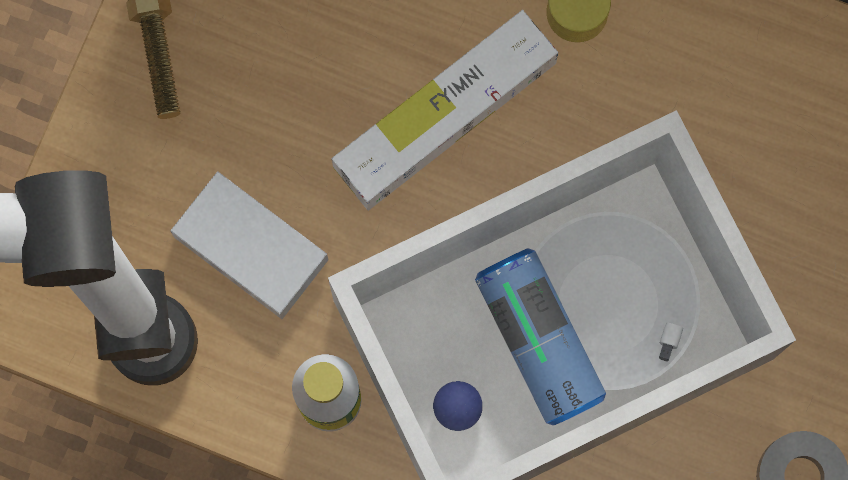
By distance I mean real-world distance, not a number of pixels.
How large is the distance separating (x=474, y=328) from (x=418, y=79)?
8.42 inches

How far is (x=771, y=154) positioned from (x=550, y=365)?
27.6 cm

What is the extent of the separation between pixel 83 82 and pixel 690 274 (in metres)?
0.53

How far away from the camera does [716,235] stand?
1823 mm

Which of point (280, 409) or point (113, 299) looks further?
point (280, 409)

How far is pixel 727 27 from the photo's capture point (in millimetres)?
1954

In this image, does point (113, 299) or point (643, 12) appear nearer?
point (113, 299)

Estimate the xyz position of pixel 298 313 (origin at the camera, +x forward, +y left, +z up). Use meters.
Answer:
(1.912, 0.102, -0.060)

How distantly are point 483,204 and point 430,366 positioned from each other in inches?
6.55

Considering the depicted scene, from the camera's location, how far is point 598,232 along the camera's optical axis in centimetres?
190.5

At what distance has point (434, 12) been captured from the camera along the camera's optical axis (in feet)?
6.42

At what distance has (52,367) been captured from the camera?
1.90 m

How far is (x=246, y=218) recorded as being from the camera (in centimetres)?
189.4

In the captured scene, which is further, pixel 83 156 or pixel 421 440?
pixel 83 156

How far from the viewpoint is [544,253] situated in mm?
1897

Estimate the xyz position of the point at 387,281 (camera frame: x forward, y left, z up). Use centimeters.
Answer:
(185.8, 2.9, -3.3)

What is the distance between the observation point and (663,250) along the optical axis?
1900 millimetres
